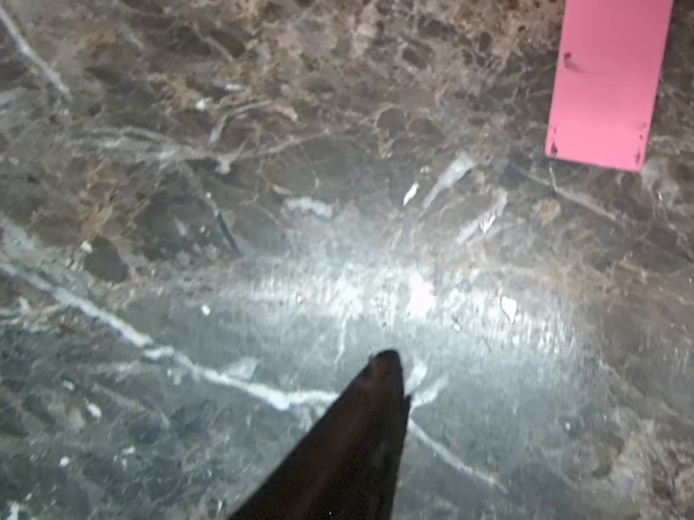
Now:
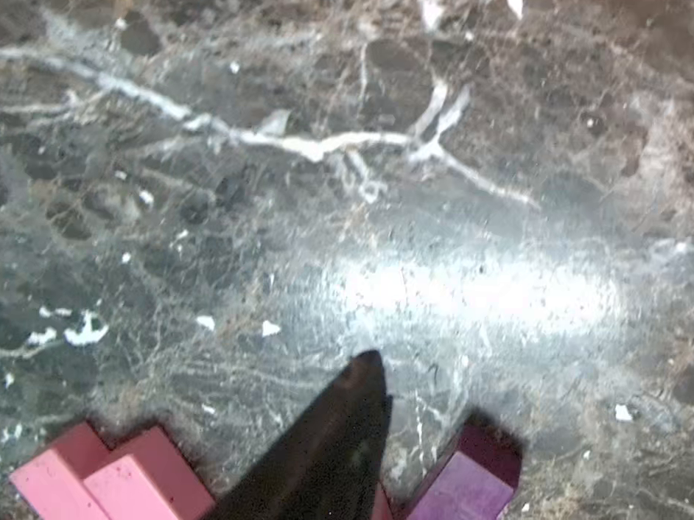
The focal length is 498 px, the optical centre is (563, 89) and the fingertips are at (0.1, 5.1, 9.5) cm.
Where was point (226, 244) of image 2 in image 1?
[175, 467]
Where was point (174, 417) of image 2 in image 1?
out of view
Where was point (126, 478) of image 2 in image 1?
out of view
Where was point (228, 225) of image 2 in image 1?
[179, 451]
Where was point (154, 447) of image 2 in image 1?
out of view
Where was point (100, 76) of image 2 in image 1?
[57, 291]
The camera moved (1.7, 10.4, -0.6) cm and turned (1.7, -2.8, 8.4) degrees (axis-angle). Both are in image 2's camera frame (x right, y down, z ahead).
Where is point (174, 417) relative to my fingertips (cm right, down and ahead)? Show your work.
In image 1: out of view, so can't triangulate
Depth ≈ 22.0 cm
Right of the camera ≈ -17.3 cm
Down from the camera ≈ 13.6 cm
From the fingertips = (right, down, depth) - fingertips = (-17.3, 13.6, 22.0) - (0.1, 5.1, 9.5) = (-17.4, 8.5, 12.5) cm
Is that point where the fingertips would close? no
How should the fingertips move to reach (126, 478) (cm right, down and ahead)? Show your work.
In image 1: out of view, so can't triangulate
Depth ≈ 20.8 cm
Right of the camera ≈ -18.4 cm
Down from the camera ≈ 15.2 cm
From the fingertips = (right, down, depth) - fingertips = (-18.4, 15.2, 20.8) - (0.1, 5.1, 9.5) = (-18.5, 10.1, 11.3) cm
Is that point where the fingertips would close? no
